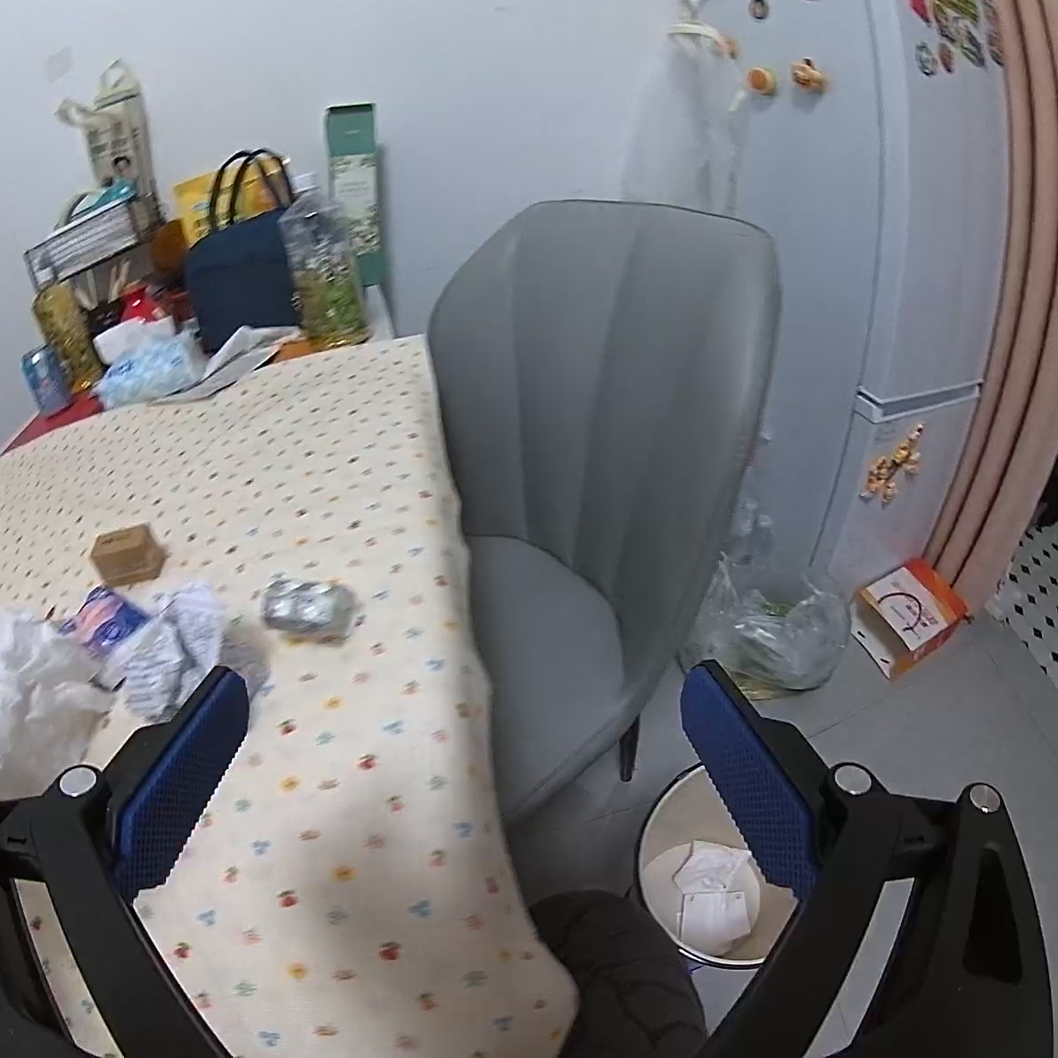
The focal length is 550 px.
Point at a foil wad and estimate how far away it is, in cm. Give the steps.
Position in the image: (309, 608)
Endpoints: (304, 639), (311, 580)
Size in pixels = sqrt((311 - 304)^2 + (639 - 580)^2) = 59 px
True size ≈ 3.0 cm
Depth = focal length * true size / size in pixels = 550 * 3.0 / 59 = 28.0 cm
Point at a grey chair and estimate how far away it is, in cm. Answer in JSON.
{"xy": [597, 452], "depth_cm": 63.2}
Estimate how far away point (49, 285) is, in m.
0.685
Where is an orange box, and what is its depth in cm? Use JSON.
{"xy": [909, 613], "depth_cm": 89.3}
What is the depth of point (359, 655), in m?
0.273
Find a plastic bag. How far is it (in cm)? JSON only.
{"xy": [775, 631], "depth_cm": 85.5}
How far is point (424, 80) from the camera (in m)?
0.798
